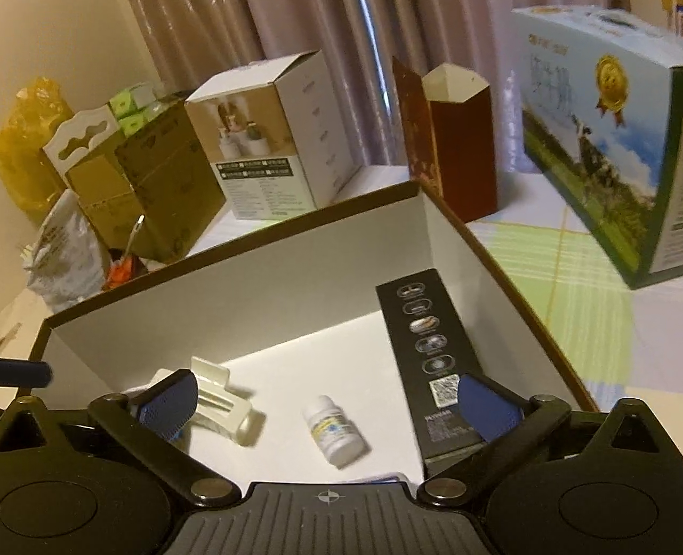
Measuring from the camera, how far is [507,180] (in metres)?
0.451

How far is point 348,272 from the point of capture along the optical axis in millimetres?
317

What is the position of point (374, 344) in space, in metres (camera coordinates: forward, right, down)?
(0.327, 0.027, 0.056)

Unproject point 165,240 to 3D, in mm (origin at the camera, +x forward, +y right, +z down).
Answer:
(1064, -503, -107)

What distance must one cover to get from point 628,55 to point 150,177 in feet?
3.605

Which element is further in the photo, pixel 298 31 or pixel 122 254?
pixel 298 31

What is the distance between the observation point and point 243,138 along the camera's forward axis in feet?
1.404

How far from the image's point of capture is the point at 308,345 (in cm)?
34.3

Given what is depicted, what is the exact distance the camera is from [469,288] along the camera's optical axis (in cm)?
24.9

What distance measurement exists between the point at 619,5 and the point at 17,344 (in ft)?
7.020

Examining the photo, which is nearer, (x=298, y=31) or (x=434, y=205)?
(x=434, y=205)

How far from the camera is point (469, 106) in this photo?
32.5 cm

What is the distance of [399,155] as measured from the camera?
1.387 meters

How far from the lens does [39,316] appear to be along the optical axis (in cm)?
106.1

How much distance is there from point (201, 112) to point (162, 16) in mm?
1467

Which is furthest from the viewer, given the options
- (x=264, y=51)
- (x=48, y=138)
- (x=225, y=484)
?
(x=264, y=51)

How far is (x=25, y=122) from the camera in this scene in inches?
38.36

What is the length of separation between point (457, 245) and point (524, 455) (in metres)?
0.194

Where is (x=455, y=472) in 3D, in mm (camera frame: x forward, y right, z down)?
(62, 20, 34)

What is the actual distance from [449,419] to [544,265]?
226 millimetres

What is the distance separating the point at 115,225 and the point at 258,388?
3.110ft

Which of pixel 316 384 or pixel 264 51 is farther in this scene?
pixel 264 51

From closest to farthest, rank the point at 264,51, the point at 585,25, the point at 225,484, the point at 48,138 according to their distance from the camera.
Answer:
the point at 225,484 < the point at 585,25 < the point at 48,138 < the point at 264,51
